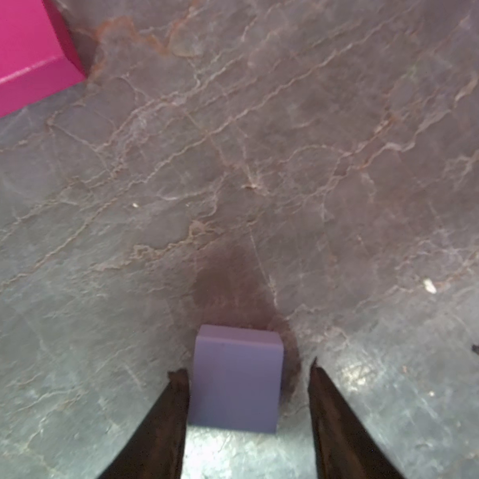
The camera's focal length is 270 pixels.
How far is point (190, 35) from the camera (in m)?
0.11
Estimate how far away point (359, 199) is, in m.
0.11
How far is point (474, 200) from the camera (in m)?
0.11
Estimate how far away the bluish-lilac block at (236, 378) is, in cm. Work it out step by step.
Actual size ≈ 3.0 cm
Edge pixels: (192, 374), (280, 383)
Apparent size = √((280 - 192)² + (383 - 374)²) = 88 px
Distance from the camera = focal length × actual size / apparent size = 270 × 3.0 / 88 = 9.2 cm
